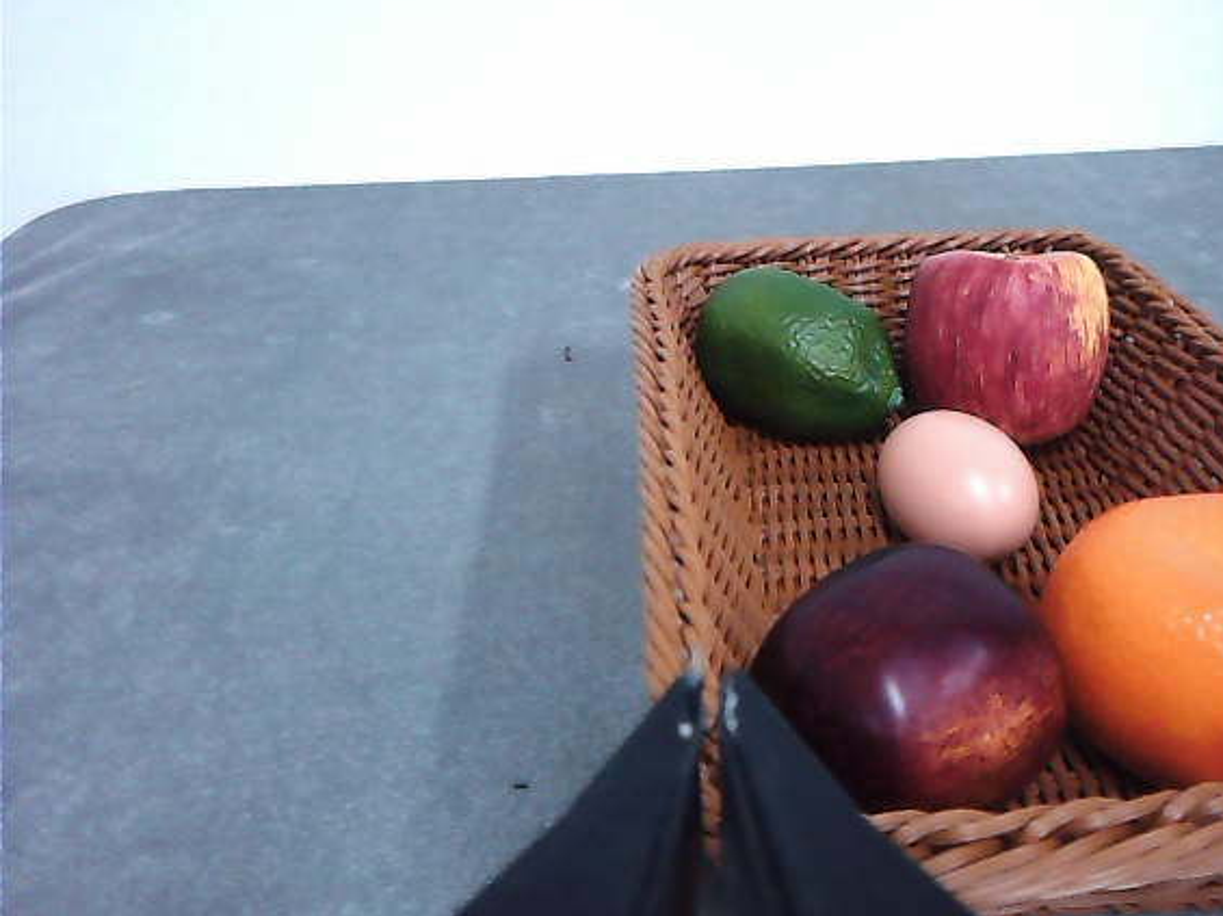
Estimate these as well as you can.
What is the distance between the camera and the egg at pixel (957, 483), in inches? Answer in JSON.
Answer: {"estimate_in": 11.4}
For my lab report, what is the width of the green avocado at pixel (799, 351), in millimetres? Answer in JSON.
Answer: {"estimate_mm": 58}
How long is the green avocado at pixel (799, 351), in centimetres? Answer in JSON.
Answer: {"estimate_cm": 8.2}
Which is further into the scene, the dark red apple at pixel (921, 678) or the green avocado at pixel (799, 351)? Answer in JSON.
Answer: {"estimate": "green avocado"}
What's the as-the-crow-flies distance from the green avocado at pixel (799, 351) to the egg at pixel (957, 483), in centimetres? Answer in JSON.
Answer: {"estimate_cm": 8.4}
